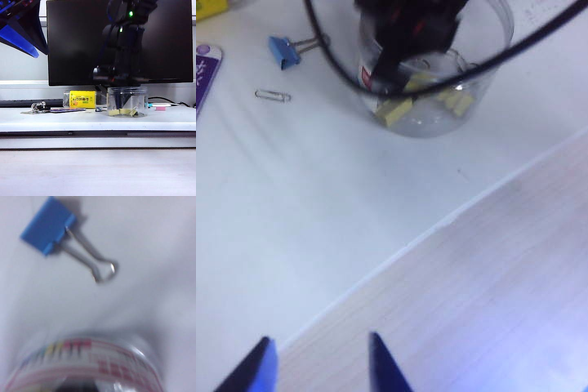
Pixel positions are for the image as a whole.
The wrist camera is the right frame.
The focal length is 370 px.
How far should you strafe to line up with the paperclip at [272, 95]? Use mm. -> Left by 60 millimeters.
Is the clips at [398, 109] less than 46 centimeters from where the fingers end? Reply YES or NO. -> YES.
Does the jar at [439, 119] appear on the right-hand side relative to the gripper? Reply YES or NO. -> YES.
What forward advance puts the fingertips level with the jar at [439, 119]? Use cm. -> Roughly 21.7 centimeters.
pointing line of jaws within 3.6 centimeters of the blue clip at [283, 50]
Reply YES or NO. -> NO.
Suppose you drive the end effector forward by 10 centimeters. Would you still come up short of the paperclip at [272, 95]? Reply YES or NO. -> YES.
